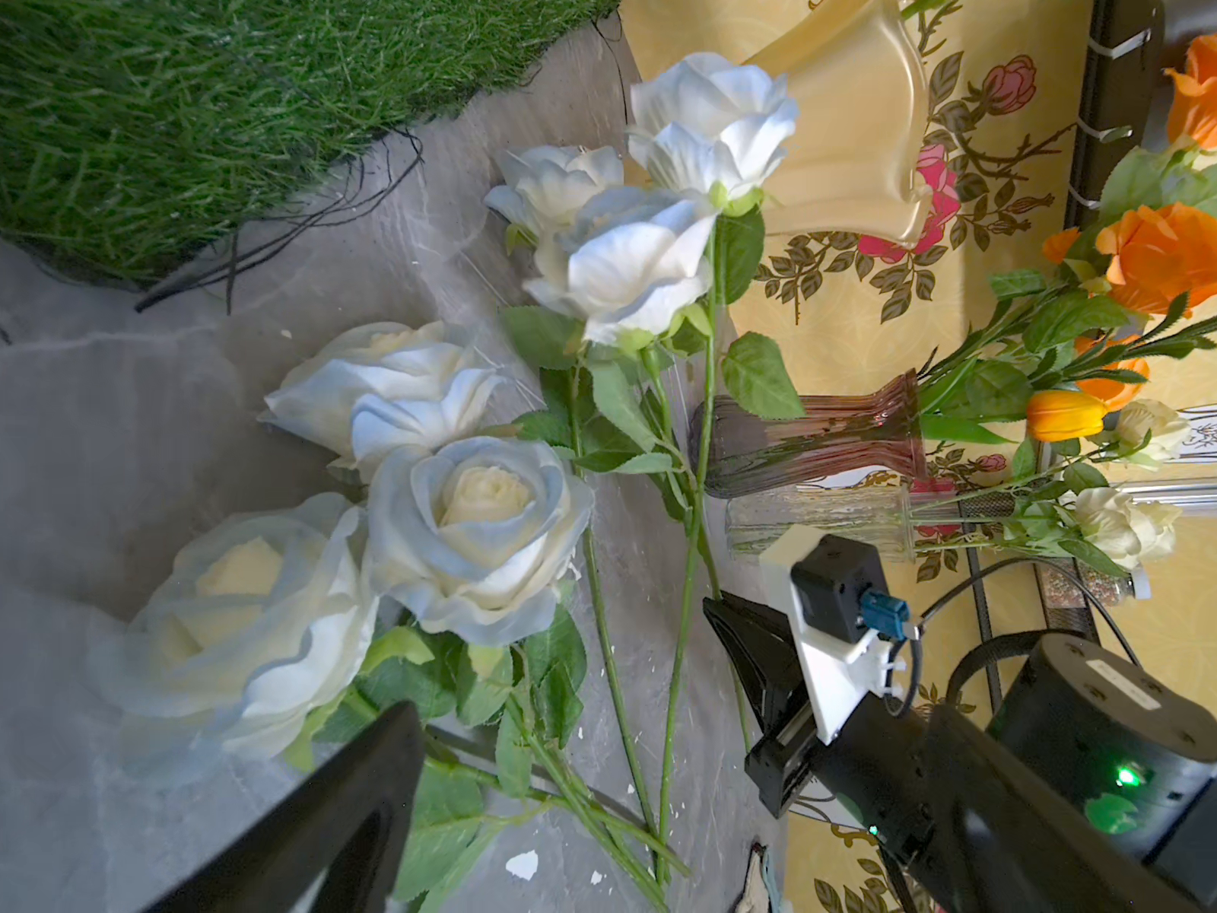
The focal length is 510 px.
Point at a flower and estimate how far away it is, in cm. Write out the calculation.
Position in the image: (480, 511)
Edge pixels: (369, 504), (570, 560)
Apparent size = √((570 − 369)² + (560 − 504)²) = 209 px
Real size ≈ 6.6 cm
Distance = focal length × real size ÷ apparent size = 510 × 6.6 ÷ 209 = 16.1 cm
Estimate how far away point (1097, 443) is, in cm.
56.7
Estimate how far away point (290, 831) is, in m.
0.067
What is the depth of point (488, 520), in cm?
16.7
